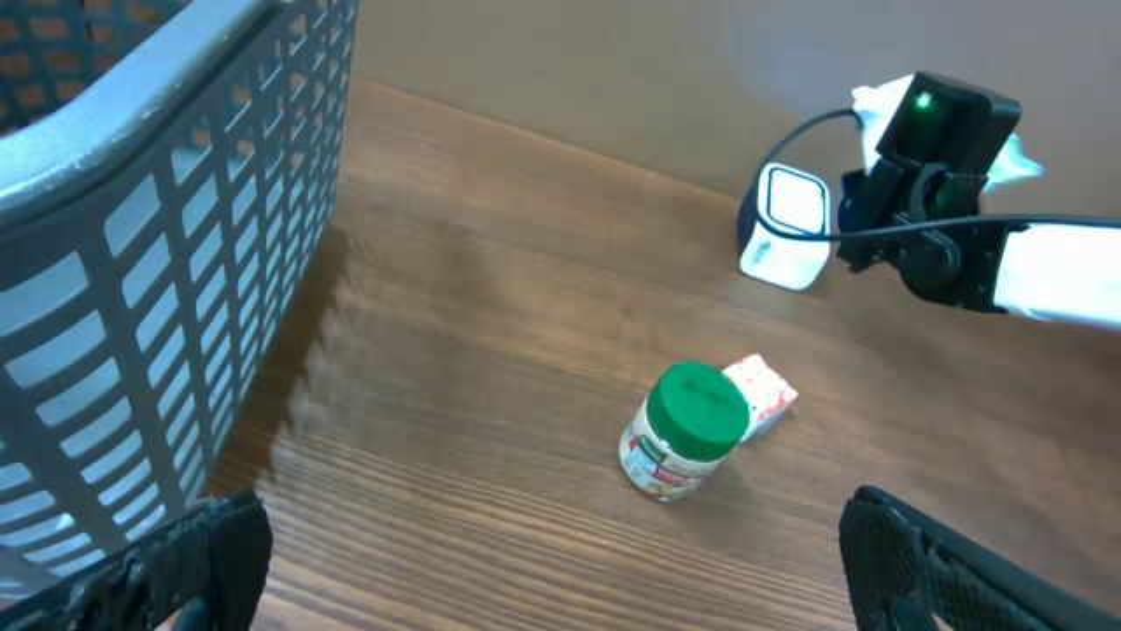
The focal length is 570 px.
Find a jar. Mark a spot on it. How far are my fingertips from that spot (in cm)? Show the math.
Where the fingertips would meet: at (555, 517), depth ≈ 9.5 cm
Jar: at (683, 435), depth ≈ 36.3 cm
Ahead = object depth − fingertip depth = 36.3 − 9.5 = 26.8 cm
Right of the fingertips ≈ 7.9 cm
Down from the fingertips ≈ 4.2 cm
Straight-line distance = √(ahead² + right² + down²) = √(26.8² + 7.9² + 4.2²) = 28.3 cm
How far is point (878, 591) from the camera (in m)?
0.086
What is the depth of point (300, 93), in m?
0.289
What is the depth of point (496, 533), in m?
0.368
